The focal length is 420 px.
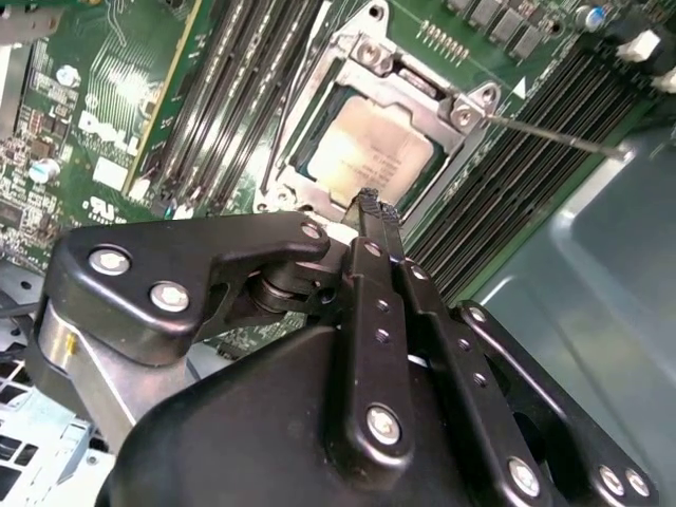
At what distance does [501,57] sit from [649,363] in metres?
0.12

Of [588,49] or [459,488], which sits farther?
[588,49]

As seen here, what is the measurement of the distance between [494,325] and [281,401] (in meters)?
0.07

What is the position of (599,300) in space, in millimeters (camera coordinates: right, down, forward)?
(100, 19, 159)

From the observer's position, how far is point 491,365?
0.11 m

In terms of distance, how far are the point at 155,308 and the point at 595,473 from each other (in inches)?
3.35

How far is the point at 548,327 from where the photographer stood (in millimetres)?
173

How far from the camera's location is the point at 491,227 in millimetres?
200

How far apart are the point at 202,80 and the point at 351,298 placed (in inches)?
4.68

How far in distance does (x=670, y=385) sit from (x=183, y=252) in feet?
0.47

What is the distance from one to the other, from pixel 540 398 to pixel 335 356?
5.2 cm

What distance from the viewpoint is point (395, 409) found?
0.217 feet

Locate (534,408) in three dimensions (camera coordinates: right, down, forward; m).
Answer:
(0.047, 0.037, 0.098)

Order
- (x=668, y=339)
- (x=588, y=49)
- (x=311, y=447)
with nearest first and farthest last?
1. (x=311, y=447)
2. (x=668, y=339)
3. (x=588, y=49)

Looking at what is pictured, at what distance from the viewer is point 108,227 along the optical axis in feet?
0.25

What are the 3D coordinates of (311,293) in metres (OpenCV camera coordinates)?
(-0.007, 0.011, 0.112)

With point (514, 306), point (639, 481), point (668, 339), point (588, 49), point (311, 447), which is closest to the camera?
point (311, 447)

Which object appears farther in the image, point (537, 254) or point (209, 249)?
point (537, 254)

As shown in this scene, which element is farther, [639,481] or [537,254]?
[537,254]

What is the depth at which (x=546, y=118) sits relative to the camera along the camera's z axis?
0.572ft

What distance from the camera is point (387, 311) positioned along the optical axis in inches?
3.67

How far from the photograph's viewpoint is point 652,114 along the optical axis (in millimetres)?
173

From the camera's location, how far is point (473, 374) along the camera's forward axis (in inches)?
3.33
